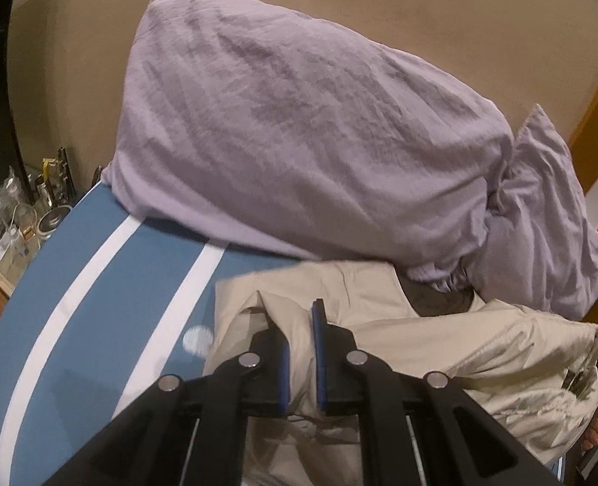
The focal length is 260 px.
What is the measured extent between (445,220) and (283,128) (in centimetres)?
25.1

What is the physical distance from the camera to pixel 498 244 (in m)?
0.341

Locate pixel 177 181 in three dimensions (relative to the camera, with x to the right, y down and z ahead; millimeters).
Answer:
(-158, -80, 306)

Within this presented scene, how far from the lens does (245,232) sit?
0.340 meters

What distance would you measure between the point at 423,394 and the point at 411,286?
13.34 inches

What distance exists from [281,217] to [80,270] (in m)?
0.272

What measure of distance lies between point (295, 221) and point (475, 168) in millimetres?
257

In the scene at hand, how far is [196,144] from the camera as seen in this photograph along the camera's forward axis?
275mm

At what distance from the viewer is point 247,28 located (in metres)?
0.219

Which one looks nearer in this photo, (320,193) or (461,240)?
(320,193)

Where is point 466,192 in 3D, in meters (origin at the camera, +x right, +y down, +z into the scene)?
(0.248, -0.076, 0.326)

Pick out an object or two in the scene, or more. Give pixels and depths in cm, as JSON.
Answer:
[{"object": "lilac duvet", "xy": [303, 137], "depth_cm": 27.0}]

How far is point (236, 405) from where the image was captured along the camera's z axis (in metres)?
0.059

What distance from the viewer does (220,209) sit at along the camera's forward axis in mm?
330

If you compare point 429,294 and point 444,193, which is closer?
point 444,193

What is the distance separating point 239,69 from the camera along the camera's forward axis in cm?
23.8

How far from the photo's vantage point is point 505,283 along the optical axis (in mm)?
352

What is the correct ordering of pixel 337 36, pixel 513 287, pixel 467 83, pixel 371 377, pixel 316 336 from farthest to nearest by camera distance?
pixel 513 287, pixel 467 83, pixel 337 36, pixel 316 336, pixel 371 377
